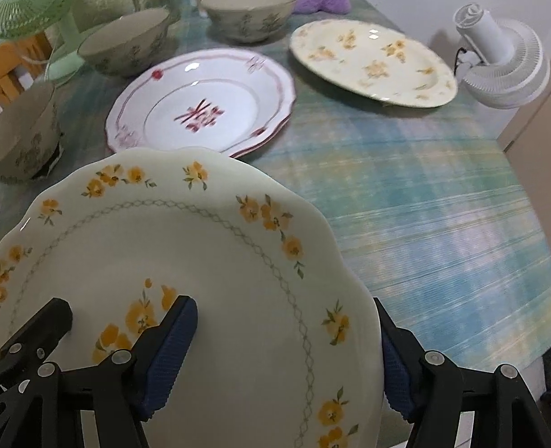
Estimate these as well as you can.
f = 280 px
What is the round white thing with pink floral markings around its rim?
It is a plate.

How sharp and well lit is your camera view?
Brightly lit and mostly sharp.

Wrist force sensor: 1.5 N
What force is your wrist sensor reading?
1.5 N

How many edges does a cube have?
A cube has 12 edges.

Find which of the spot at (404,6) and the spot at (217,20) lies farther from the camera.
The spot at (404,6)

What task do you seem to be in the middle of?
I seem to be handling or arranging dishes on a table.

